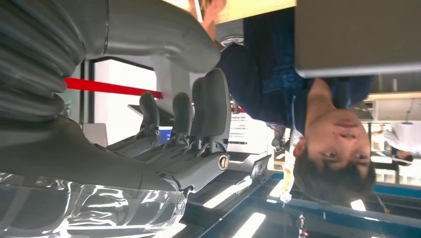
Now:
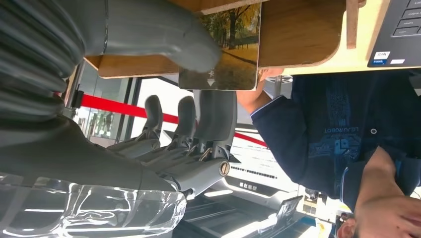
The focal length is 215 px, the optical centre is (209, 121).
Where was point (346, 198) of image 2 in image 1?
[297, 123]
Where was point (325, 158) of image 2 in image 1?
[277, 93]
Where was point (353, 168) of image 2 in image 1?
[299, 96]
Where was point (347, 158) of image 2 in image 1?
[294, 89]
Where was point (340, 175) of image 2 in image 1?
[290, 104]
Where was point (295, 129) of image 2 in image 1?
[248, 70]
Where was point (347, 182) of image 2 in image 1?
[296, 109]
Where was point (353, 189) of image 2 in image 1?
[301, 115]
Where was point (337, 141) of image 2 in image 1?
[284, 76]
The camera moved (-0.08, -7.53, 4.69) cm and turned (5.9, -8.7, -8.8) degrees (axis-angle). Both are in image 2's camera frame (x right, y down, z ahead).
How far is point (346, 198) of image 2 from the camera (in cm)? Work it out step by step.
In image 1: (297, 123)
Lens distortion: small
Corrected for the turn = (297, 123) rotated by (-5.9, 8.7, 8.8) degrees = (336, 164)
Disparity in y = 164 − 198 = -34 px
Pixels from centre = 164 − 121 = 43 px
Depth = (focal length × move down − pixels from centre × move ahead) ÷ disparity = (215 × (-7.53) − 43 × 4.69) ÷ (-34) = (-1618.95 − 201.67) ÷ (-34) = -1820.62 ÷ (-34) = 53.5 cm
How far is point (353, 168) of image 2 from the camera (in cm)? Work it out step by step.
In image 1: (299, 96)
Lens distortion: small
Corrected for the turn = (299, 96) rotated by (-5.9, 8.7, 8.8) degrees = (341, 135)
Disparity in y = 135 − 168 = -33 px
Pixels from centre = 135 − 121 = 14 px
Depth = (focal length × move down − pixels from centre × move ahead) ÷ disparity = (215 × (-7.53) − 14 × 4.69) ÷ (-33) = (-1618.95 − 65.66) ÷ (-33) = -1684.61 ÷ (-33) = 51.0 cm
